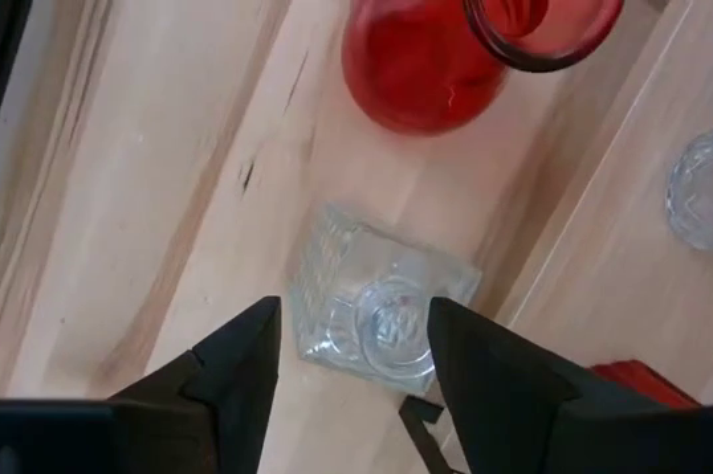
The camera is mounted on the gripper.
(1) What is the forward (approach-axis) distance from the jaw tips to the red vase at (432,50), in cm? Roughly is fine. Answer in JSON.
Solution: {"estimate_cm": 6}
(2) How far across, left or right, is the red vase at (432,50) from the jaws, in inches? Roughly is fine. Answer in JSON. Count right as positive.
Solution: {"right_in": 1}
